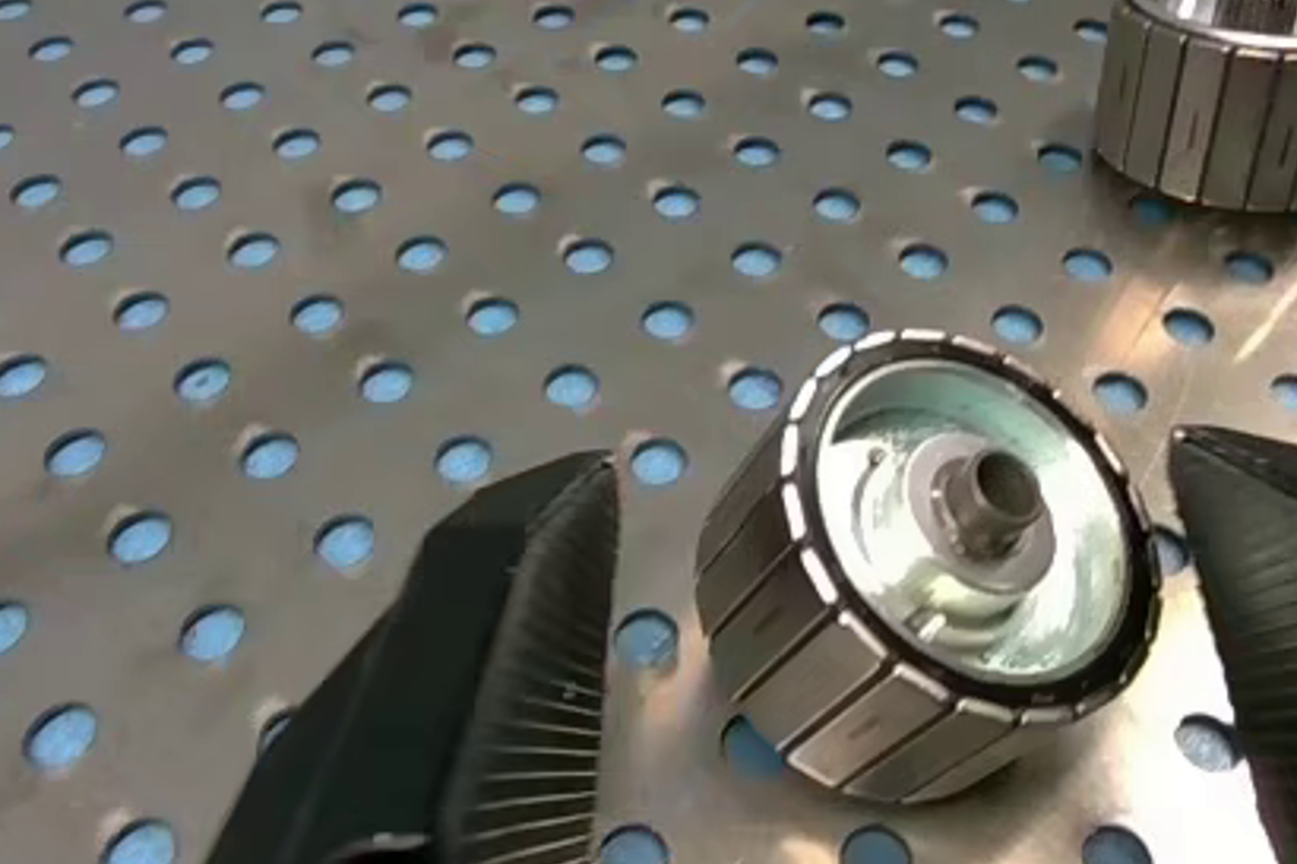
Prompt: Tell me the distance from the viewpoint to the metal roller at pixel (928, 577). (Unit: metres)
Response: 0.112 metres.

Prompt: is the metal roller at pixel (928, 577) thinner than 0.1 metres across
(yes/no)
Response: Yes.

